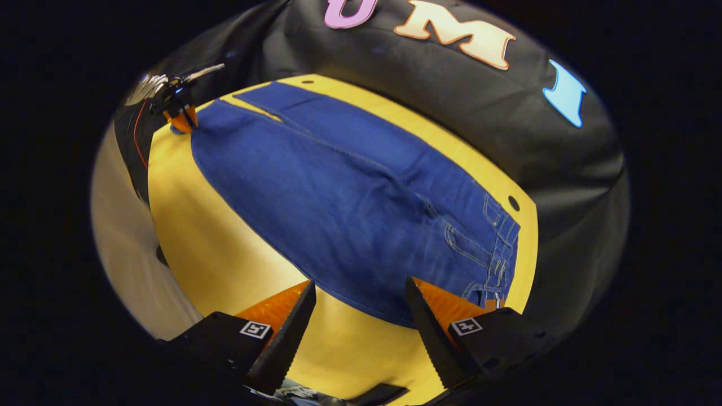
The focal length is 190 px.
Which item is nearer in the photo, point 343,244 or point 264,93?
point 343,244

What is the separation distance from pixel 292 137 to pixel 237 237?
8.90 inches

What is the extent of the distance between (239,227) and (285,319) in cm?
16.9

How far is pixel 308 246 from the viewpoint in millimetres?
208

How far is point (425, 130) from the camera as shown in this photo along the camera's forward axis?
1.600ft

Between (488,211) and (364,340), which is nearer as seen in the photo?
(364,340)

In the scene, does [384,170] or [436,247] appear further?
[384,170]

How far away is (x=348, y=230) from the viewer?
0.762ft

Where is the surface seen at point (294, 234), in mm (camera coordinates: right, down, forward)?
(-82, 38, 212)

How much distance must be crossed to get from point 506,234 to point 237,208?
518 millimetres

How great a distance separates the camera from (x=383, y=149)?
35.1 centimetres

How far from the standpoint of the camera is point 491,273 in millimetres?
240

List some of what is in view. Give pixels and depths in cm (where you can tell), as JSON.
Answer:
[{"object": "waist", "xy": [499, 254], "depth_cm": 27.5}, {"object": "table", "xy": [192, 237]}, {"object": "jeans", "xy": [338, 192], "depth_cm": 26.5}]

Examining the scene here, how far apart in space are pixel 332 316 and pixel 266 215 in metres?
0.16

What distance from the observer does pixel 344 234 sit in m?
0.23

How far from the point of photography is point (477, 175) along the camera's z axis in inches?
16.45

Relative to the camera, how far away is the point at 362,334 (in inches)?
6.35

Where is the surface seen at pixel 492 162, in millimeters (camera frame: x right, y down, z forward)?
(470, -183, 503)
